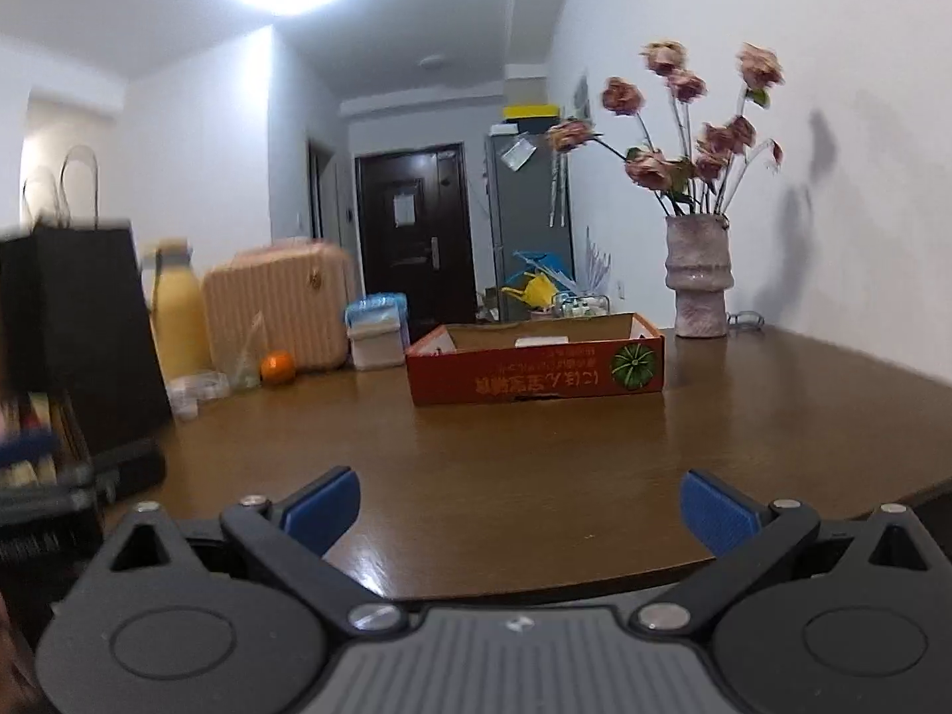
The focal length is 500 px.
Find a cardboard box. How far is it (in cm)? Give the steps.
Location: (580, 357)
Edge pixels: (407, 366), (663, 352)
Size in pixels = √((663 - 407)² + (366 - 352)²) = 256 px
Actual size ≈ 32.7 cm
Distance from the camera = focal length × actual size / size in pixels = 500 × 32.7 / 256 = 63.9 cm
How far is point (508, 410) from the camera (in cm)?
59.9
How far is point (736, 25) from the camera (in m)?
0.88
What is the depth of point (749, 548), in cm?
7.2
